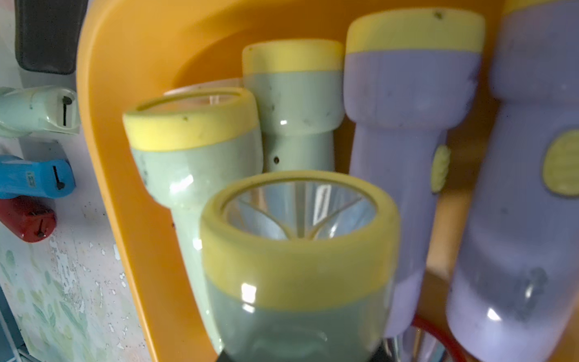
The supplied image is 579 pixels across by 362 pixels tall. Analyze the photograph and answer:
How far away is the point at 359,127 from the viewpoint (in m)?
0.105

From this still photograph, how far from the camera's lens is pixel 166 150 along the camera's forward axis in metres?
0.085

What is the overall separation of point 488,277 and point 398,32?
0.080 meters

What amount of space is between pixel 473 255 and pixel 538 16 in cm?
6.9

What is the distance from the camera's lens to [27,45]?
0.214 m

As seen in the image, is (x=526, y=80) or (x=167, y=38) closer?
(x=526, y=80)

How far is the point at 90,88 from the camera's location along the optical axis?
4.77 inches

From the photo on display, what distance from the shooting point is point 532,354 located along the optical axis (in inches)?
3.56

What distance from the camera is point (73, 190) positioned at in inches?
12.37

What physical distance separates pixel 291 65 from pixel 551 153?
84 millimetres

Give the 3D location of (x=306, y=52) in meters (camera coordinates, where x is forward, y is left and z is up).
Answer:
(0.102, -0.006, 0.045)

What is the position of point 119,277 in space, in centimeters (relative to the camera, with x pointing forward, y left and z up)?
(31.3, 19.1, -10.1)

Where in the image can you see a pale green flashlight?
(299, 267)

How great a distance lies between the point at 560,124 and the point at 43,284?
61.6cm

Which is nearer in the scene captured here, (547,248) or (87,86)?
(547,248)

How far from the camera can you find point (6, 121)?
0.847ft

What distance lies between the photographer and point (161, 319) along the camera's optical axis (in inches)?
6.05

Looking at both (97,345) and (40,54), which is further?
(97,345)
